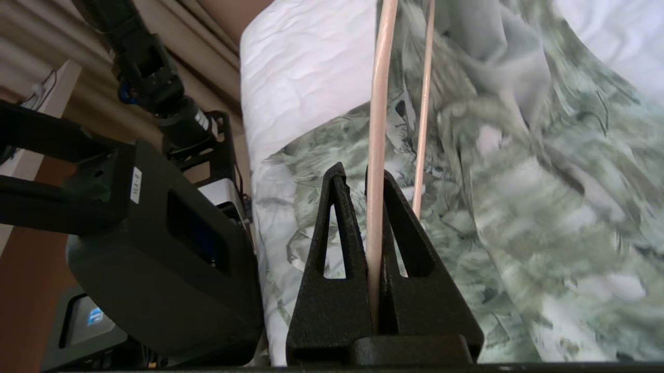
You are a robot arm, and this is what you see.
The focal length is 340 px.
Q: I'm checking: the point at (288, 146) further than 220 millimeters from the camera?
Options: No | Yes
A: Yes
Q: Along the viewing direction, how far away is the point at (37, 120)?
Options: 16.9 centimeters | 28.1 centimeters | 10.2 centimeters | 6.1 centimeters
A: 28.1 centimeters
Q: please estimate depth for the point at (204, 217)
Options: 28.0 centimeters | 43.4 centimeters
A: 43.4 centimeters
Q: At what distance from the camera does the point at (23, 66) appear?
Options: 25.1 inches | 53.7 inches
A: 53.7 inches
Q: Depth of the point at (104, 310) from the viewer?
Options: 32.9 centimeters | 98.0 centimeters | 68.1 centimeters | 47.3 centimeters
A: 32.9 centimeters
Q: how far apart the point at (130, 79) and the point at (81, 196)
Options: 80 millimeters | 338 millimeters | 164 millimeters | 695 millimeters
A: 338 millimeters
